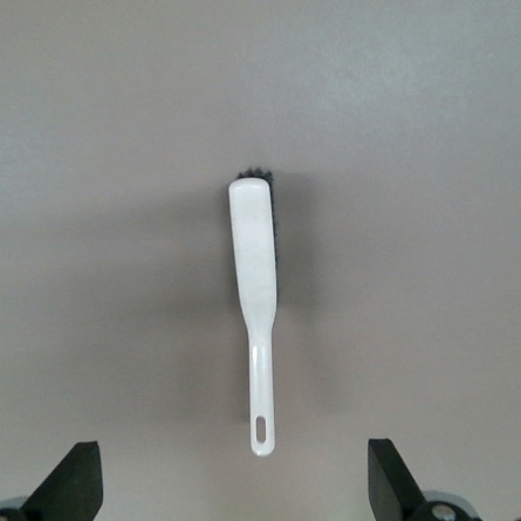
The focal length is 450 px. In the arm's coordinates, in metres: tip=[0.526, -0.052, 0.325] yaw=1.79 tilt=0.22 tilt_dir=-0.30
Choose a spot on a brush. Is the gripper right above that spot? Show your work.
Brush: at (251, 193)
Going straight down, the gripper lands at: (286, 244)
Gap right in the picture ≈ -0.031 m
Gap up in the picture ≈ 0.057 m
Picture right, in the arm's axes = (cos(yaw), sin(yaw)) = (cos(1.79), sin(1.79)) = (-0.217, 0.976)
Picture up, in the arm's axes = (-sin(yaw), cos(yaw)) = (-0.976, -0.217)
Move = gap right × picture right + gap up × picture up = -0.031 × (-0.217, 0.976) + 0.057 × (-0.976, -0.217) = (-0.049, -0.043) m
Goal = tip + move = (0.526, -0.052) + (-0.049, -0.043) = (0.477, -0.095) m
Length of the move = √((-0.049)² + (-0.043)²) = 0.065 m
Lined up (within 0.02 m)? 0.065 ≥ 0.02, so no
